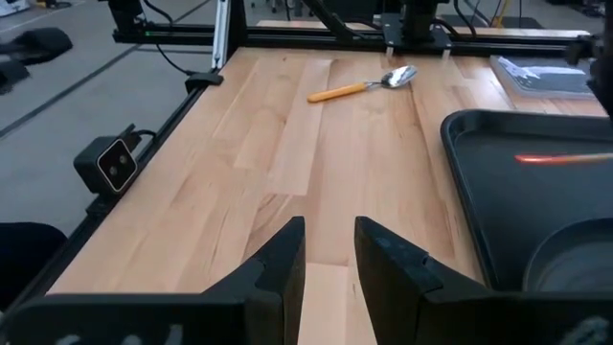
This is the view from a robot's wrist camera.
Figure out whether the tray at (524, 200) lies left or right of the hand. Right.
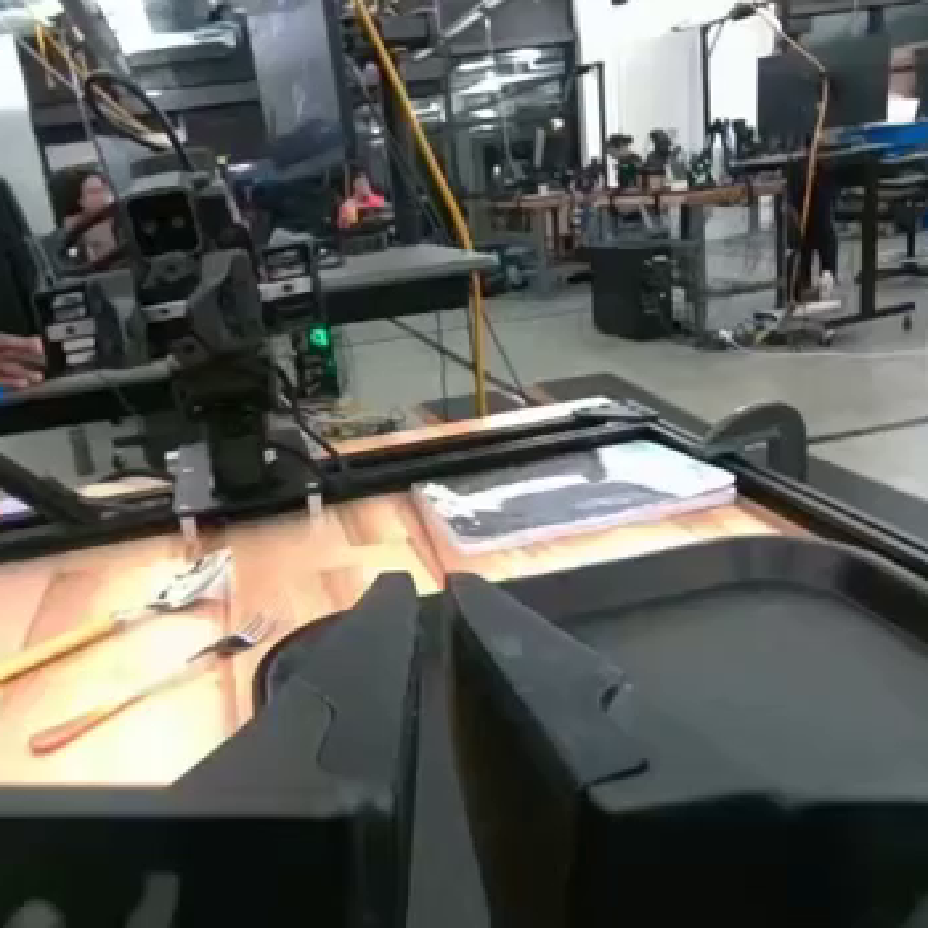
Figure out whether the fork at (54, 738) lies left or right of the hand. Left.
